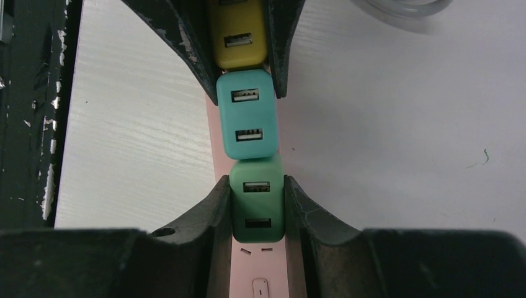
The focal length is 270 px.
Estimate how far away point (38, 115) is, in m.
0.204
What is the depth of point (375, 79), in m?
0.186
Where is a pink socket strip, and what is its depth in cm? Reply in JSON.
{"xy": [258, 259], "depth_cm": 17.6}
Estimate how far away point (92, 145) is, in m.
0.206
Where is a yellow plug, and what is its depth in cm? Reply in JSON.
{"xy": [234, 15], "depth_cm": 11.5}
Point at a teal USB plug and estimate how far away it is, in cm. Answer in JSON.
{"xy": [245, 87], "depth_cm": 11.8}
